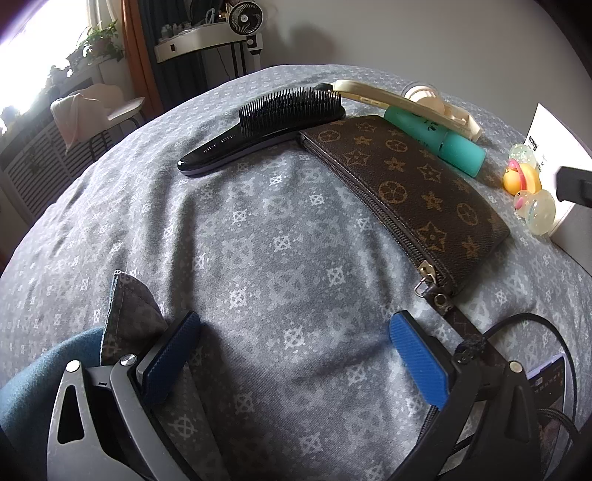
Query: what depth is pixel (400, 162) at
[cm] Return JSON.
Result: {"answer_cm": 14.2}
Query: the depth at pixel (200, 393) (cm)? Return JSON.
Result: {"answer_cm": 8.5}
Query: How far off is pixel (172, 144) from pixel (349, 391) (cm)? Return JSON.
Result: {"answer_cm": 28.5}
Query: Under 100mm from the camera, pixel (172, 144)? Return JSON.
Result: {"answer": false}
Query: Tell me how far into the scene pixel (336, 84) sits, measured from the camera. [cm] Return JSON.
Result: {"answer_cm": 15.0}
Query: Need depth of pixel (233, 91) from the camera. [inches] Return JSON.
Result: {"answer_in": 14.5}
